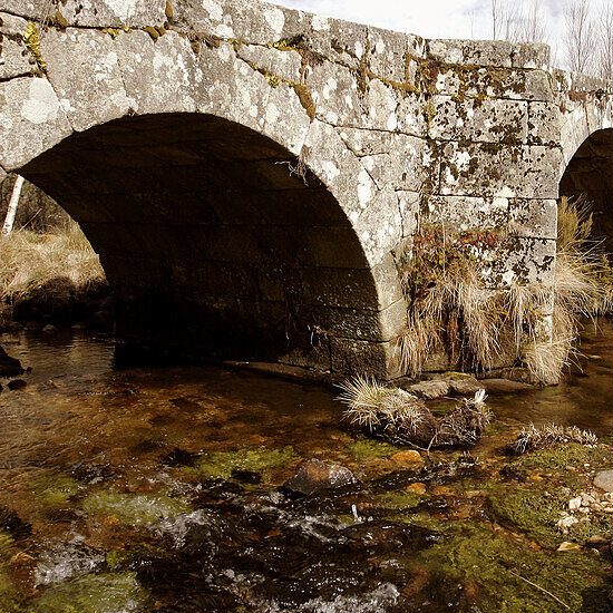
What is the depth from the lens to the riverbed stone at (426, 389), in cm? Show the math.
Edges: (408, 390), (448, 385)
Actual size parallel to the image plane ≈ 32.0 cm
Apparent size = sqrt((448 - 408)^2 + (390 - 385)^2) = 40 px
Focal length ≈ 660 px
Distance = focal length * actual size / apparent size = 660 * 32.0 / 40 = 528.0 cm
